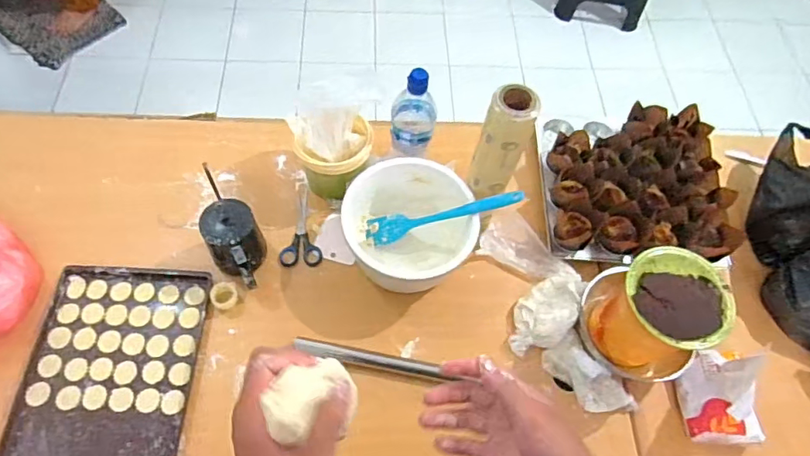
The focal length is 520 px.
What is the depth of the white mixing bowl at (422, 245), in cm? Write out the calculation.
Edge pixels: (340, 222), (480, 222)
True span parallel to the image plane: about 22.7 cm
Span in the image = 480 - 340 = 140 px
Depth = focal length * true span / span in the image = 520 * 22.7 / 140 = 84.3 cm
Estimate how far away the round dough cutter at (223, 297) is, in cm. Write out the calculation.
Edge pixels: (209, 295), (238, 295)
True span parallel to the image plane: about 4.6 cm
Span in the image = 238 - 209 = 29 px
Depth = focal length * true span / span in the image = 520 * 4.6 / 29 = 82.5 cm
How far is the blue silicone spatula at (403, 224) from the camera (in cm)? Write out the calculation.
Edge pixels: (365, 232), (522, 200)
True span parallel to the image plane: about 25.1 cm
Span in the image = sqrt((522 - 365)^2 + (232 - 200)^2) = 160 px
Depth = focal length * true span / span in the image = 520 * 25.1 / 160 = 81.6 cm
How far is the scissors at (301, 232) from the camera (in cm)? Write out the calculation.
Edge pixels: (299, 183), (317, 266)
True span parallel to the image plane: about 14.9 cm
Span in the image = sqrt((317 - 299)^2 + (266 - 183)^2) = 85 px
Depth = focal length * true span / span in the image = 520 * 14.9 / 85 = 91.2 cm
